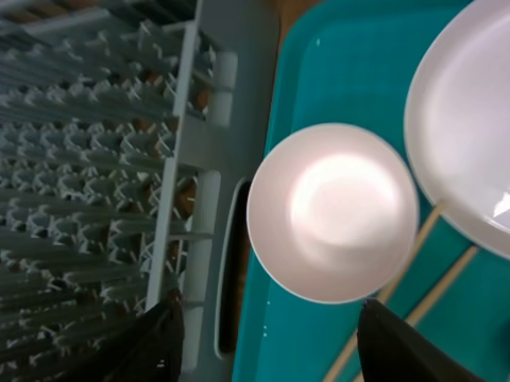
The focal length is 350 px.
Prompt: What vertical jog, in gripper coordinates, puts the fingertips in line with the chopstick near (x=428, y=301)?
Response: 9.6 cm down

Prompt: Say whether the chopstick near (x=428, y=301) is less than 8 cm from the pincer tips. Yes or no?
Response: No

